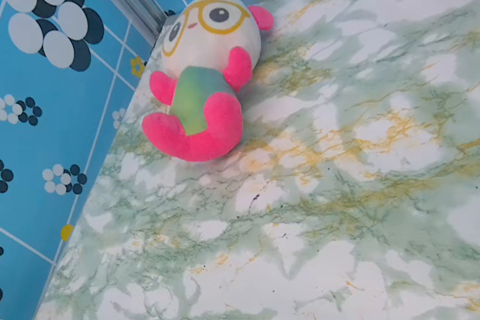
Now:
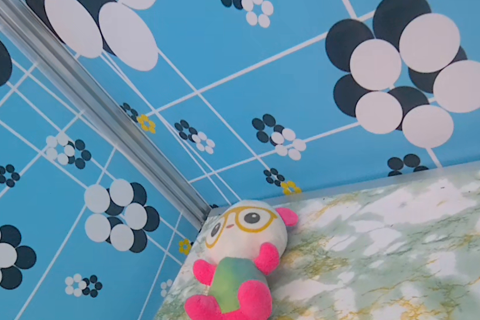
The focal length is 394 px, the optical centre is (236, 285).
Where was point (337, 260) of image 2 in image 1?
[318, 71]
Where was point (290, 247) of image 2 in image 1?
[263, 58]
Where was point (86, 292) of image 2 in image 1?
[23, 118]
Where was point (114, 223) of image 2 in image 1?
[46, 28]
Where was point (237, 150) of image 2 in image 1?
out of view
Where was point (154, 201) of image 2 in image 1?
[94, 1]
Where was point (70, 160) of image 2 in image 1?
out of view
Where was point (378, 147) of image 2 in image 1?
out of view
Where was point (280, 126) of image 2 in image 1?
out of view
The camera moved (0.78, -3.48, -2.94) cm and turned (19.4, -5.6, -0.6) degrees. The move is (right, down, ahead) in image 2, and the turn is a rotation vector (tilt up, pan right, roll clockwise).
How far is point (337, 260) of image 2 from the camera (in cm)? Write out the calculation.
Match in image 1: (318, 71)
Lens distortion: small, but non-square pixels can throw off triangulation
Depth by eye ~ 48.5 cm
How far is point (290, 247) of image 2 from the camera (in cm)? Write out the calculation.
Match in image 1: (263, 58)
Lens distortion: small, but non-square pixels can throw off triangulation
Depth by eye ~ 55.7 cm
